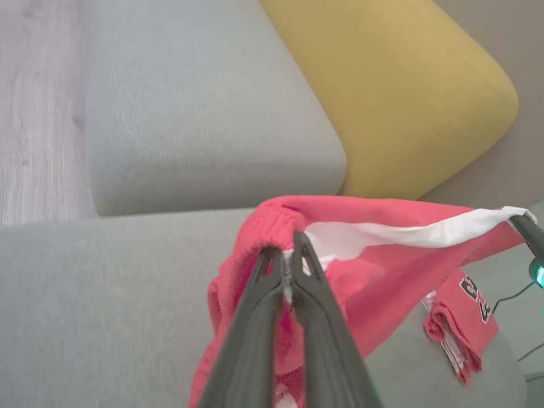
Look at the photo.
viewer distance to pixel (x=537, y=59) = 66.4 cm
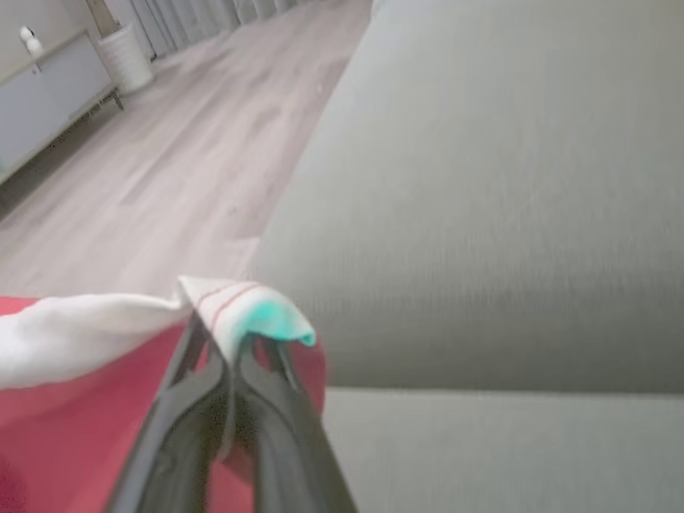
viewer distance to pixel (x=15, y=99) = 214.6 cm
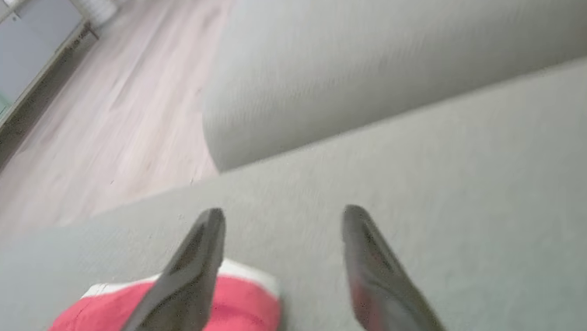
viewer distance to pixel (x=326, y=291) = 22.5 cm
